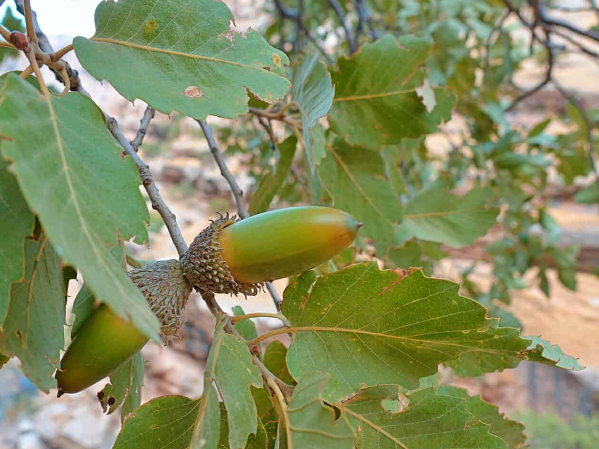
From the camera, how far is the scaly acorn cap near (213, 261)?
161 millimeters

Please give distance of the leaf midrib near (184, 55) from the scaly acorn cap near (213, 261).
50 millimeters

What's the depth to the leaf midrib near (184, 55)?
156 millimeters

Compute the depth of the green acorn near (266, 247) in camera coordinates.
156 millimeters

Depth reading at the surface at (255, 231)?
158 millimeters

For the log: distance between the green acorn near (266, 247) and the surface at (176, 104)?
39 millimeters

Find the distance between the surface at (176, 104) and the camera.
150 millimeters

